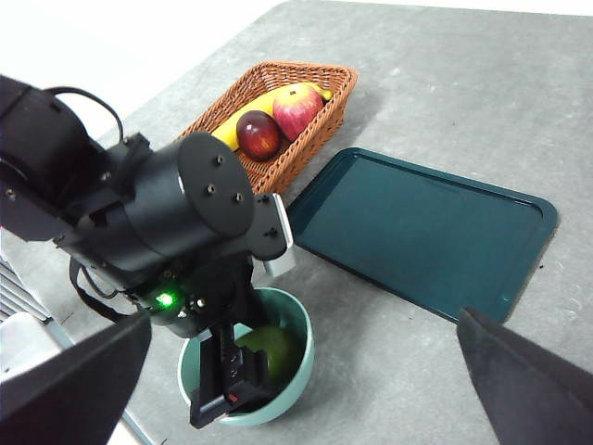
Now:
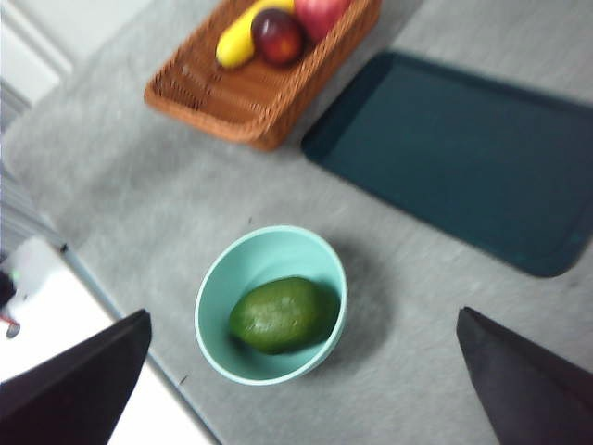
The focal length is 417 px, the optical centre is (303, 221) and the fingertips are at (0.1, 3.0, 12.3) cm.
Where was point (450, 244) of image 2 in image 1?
[405, 306]
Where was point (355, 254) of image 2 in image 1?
[325, 317]
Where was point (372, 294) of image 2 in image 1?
[340, 353]
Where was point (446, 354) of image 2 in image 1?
[404, 403]
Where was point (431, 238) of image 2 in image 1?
[388, 302]
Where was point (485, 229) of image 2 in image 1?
[433, 292]
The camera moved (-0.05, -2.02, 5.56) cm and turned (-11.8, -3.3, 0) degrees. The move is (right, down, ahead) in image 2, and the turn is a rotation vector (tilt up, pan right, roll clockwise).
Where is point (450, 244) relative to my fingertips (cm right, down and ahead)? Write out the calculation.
Match in image 1: (405, 306)
Lens distortion: small
Corrected for the turn = (405, 306) rotated by (11.8, 3.3, 0) degrees = (429, 220)
Disparity in y = 220 − 244 = -24 px
Pixels from centre = 220 − 221 = -1 px
Depth = (focal length × move down − pixels from centre × move ahead) ÷ disparity = (417 × (-2.02) − (-1) × 5.56) ÷ (-24) = (-842.34 − (-5.56)) ÷ (-24) = -836.78 ÷ (-24) = 34.9 cm
Right of the camera = (x − centre x) × depth ÷ focal length = (450 − 303) × 34.9 ÷ 417 = 12.3 cm
Down from the camera = (y − centre y) × depth ÷ focal length = (244 − 221) × 34.9 ÷ 417 = 1.9 cm
From the fingertips = (right, down, depth) − fingertips = (12.3, 1.9, 34.9) − (0.1, 3.0, 12.3) = (12.2, -1.1, 22.6) cm
Between the fingers? no
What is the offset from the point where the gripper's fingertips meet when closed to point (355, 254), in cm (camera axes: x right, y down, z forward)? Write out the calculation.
Match in image 1: (325, 317)
Lens distortion: small
Corrected for the turn = (325, 317) rotated by (11.8, 3.3, 0) degrees = (348, 230)
Disparity in y = 230 − 254 = -24 px
Pixels from centre = 230 − 221 = 9 px
Depth = (focal length × move down − pixels from centre × move ahead) ÷ disparity = (417 × (-2.02) − 9 × 5.56) ÷ (-24) = (-842.34 − 50.04) ÷ (-24) = -892.38 ÷ (-24) = 37.2 cm
Right of the camera = (x − centre x) × depth ÷ focal length = (355 − 303) × 37.2 ÷ 417 = 4.6 cm
Down from the camera = (y − centre y) × depth ÷ focal length = (254 − 221) × 37.2 ÷ 417 = 2.9 cm
From the fingertips = (right, down, depth) − fingertips = (4.6, 2.9, 37.2) − (0.1, 3.0, 12.3) = (4.5, -0.1, 24.9) cm
Between the fingers? no
